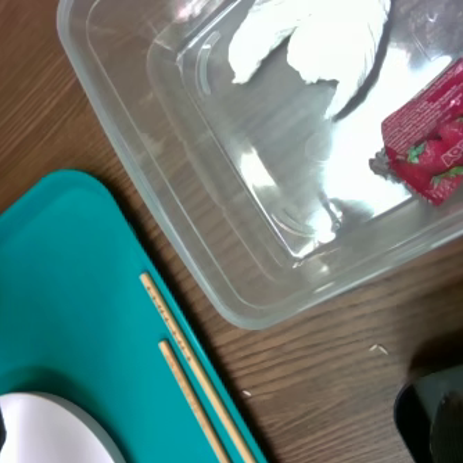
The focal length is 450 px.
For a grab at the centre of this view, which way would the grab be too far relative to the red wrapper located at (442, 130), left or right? left
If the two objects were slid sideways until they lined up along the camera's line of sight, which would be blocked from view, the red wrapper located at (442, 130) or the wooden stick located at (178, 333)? the wooden stick
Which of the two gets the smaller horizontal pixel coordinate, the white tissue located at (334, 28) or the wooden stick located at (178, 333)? the wooden stick
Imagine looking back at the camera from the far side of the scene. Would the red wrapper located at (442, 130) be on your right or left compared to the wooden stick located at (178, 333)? left
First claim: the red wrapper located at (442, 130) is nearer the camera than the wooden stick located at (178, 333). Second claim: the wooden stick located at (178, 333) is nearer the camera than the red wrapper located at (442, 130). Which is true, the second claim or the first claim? the first claim
